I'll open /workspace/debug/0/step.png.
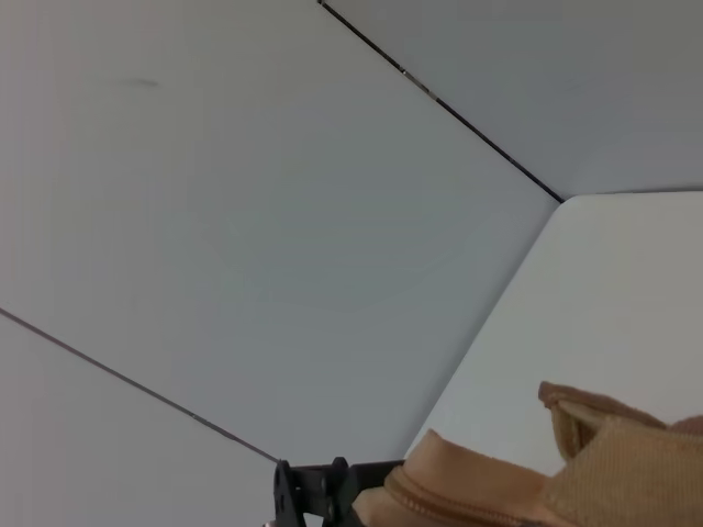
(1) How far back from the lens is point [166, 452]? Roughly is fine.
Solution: approximately 64 centimeters
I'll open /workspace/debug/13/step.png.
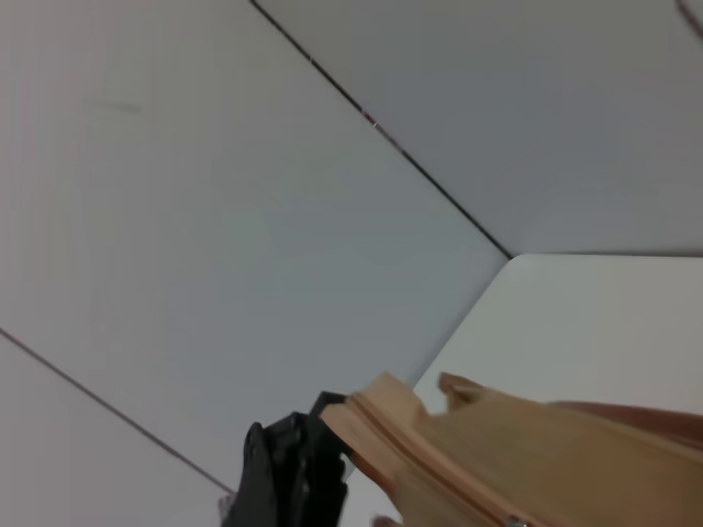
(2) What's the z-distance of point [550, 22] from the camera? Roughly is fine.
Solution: approximately 45 centimeters
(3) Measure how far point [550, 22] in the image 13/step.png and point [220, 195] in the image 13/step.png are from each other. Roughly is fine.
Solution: approximately 37 centimeters
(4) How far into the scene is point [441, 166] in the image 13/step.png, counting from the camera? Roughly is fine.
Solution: approximately 73 centimeters
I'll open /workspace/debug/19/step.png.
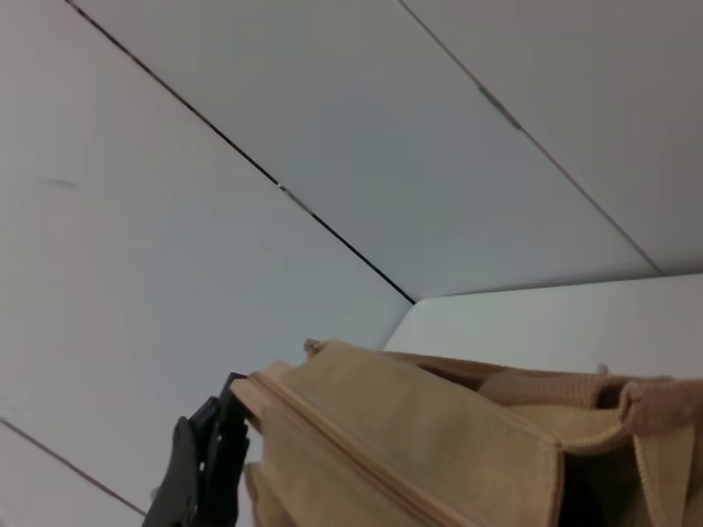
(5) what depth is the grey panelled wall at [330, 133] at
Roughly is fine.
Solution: approximately 68 centimeters
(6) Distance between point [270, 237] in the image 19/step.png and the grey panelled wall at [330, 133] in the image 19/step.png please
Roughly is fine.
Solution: approximately 21 centimeters
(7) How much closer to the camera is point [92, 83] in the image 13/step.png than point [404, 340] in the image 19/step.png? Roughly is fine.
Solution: 20 centimeters
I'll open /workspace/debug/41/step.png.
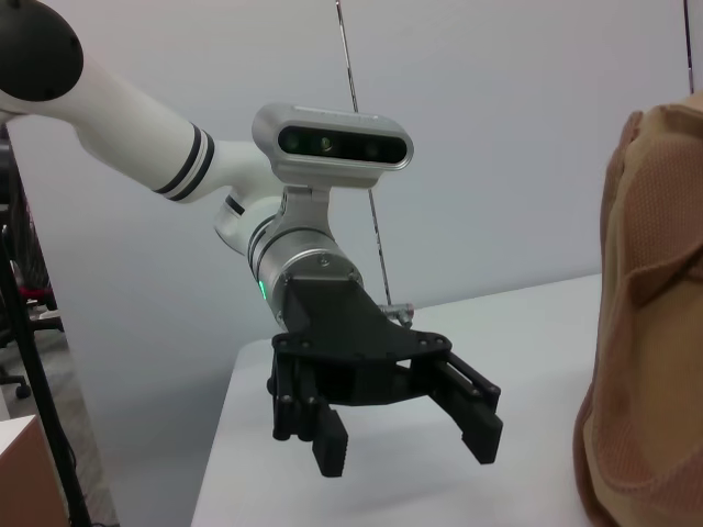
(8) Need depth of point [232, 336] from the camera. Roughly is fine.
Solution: approximately 80 centimeters
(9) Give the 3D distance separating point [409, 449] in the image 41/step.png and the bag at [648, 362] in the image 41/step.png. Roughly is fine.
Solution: approximately 22 centimeters
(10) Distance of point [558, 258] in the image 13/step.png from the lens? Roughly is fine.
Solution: approximately 72 centimeters
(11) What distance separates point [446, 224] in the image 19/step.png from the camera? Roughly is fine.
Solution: approximately 70 centimeters
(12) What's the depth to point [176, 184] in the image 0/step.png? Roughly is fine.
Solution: approximately 63 centimeters
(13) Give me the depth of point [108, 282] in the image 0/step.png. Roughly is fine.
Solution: approximately 61 centimeters
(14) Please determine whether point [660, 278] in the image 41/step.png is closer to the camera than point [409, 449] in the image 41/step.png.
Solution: yes
